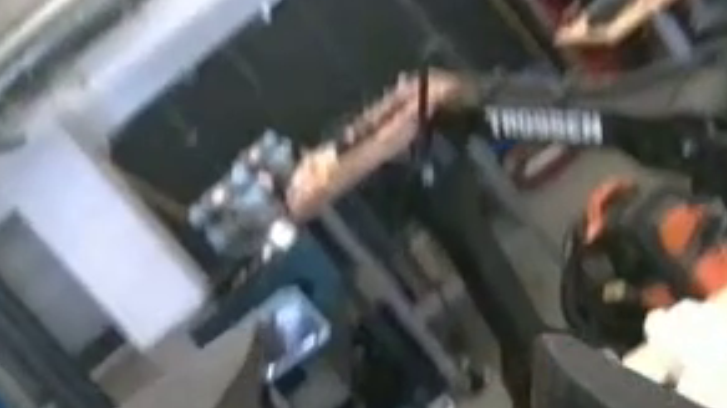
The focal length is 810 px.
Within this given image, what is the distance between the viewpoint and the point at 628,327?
6.824 ft

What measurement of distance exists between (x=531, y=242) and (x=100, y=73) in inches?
105.29

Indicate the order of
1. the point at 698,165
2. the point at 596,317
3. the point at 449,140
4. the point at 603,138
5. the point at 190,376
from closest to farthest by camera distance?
the point at 190,376 < the point at 698,165 < the point at 603,138 < the point at 449,140 < the point at 596,317

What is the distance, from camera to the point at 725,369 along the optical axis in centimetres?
37.0

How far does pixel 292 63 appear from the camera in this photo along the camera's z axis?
445.0 cm

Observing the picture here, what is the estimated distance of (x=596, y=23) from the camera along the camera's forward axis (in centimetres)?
321.7

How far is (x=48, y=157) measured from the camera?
15.563 ft

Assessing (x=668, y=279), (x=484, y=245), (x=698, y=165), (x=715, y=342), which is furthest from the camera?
(x=668, y=279)

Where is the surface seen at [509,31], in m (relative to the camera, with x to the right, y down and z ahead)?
(0.763, -0.909, 4.311)

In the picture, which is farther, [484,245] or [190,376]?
[484,245]

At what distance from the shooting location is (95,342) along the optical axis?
484.7 centimetres

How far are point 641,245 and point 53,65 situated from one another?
3.688 meters

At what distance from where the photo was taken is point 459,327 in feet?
10.820

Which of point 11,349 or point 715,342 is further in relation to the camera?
point 11,349

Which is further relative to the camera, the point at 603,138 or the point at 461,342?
the point at 461,342

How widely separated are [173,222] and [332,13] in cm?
148.8

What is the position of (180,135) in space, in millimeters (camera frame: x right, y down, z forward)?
(-1044, -386, 4547)

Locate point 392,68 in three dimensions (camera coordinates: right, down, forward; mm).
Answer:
(151, -737, 4434)

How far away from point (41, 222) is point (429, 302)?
2.771 metres

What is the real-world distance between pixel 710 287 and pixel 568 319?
1.297 feet

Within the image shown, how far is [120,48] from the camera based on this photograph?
4546 millimetres

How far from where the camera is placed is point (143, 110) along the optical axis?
4.533 m

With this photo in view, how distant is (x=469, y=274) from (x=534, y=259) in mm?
2600
